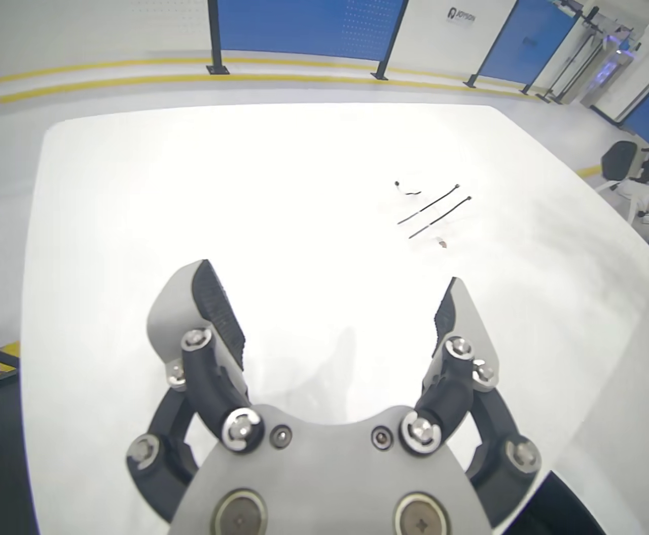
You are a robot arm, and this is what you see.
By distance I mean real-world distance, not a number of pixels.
range pixel (x=413, y=26) to pixel (x=160, y=234)	3114 mm
camera depth of pixel (x=350, y=342)	212 mm
pixel (x=122, y=155) depth	271 mm
camera-to-pixel (x=517, y=148) distance	554 mm
greater camera distance (pixel (x=361, y=397), pixel (x=160, y=234))	pixel (x=160, y=234)
pixel (x=499, y=224) camera distance	368 mm
